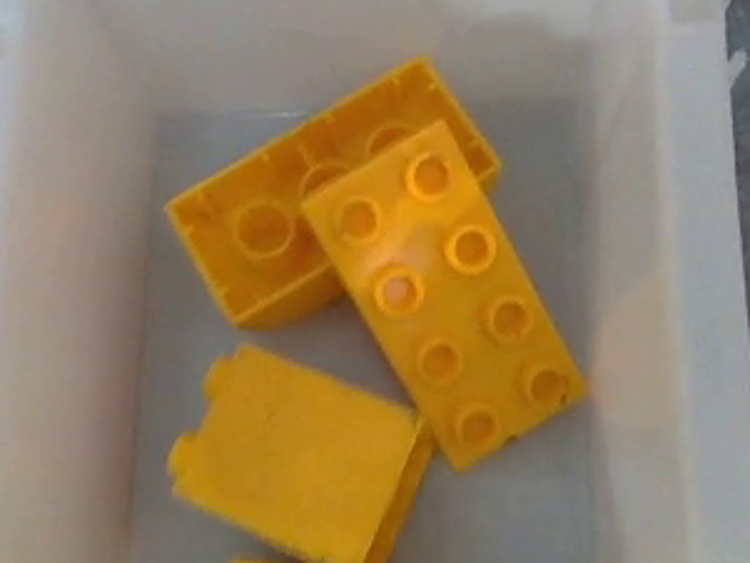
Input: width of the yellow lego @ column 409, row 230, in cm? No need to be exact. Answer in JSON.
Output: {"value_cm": 3}
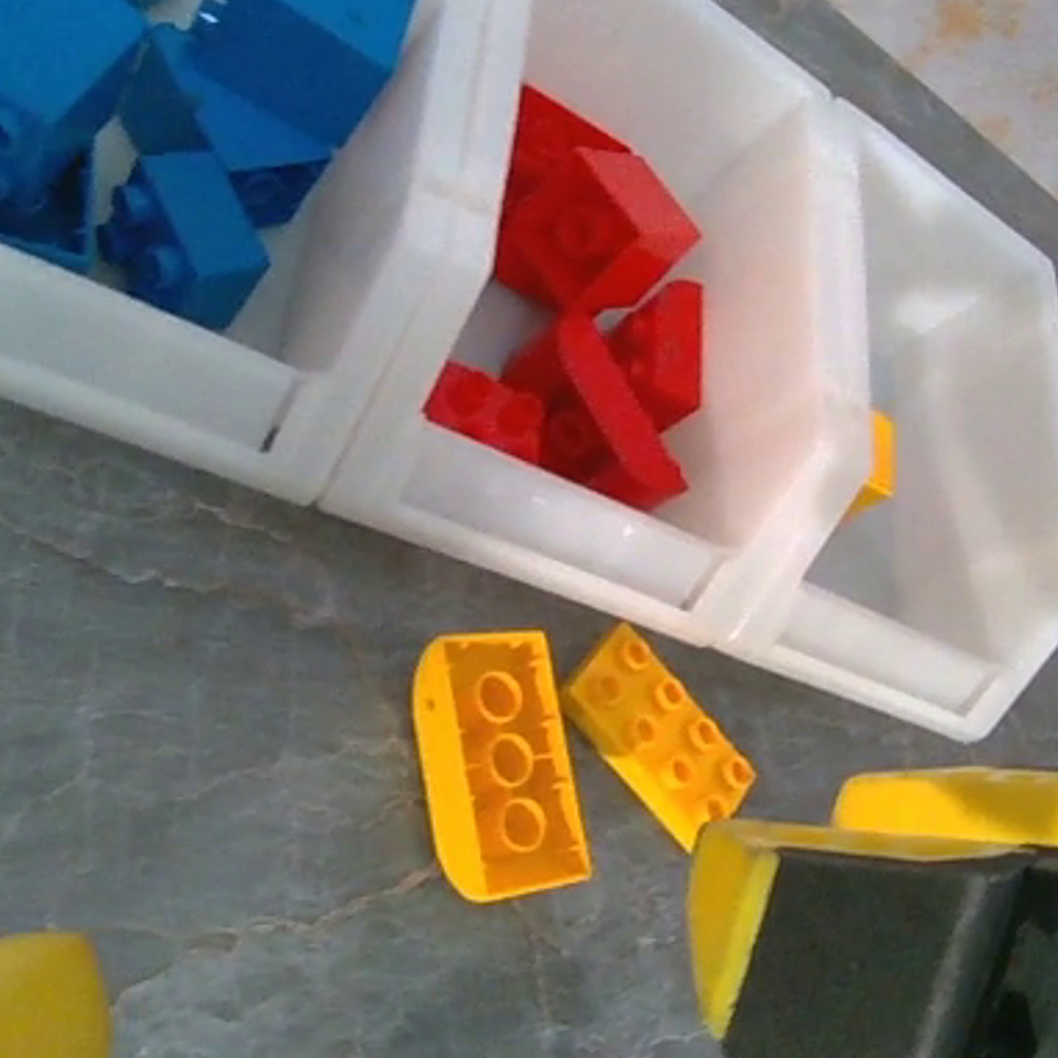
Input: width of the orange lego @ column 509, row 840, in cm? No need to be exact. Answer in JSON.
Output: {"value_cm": 4}
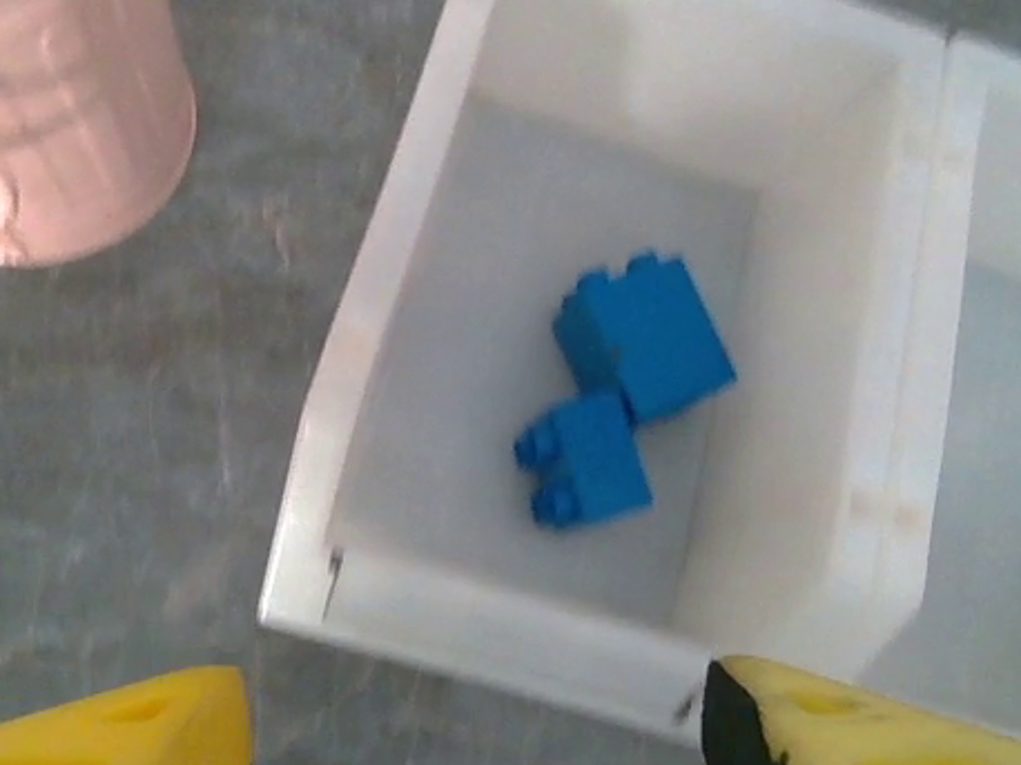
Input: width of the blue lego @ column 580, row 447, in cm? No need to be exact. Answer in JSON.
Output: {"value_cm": 3}
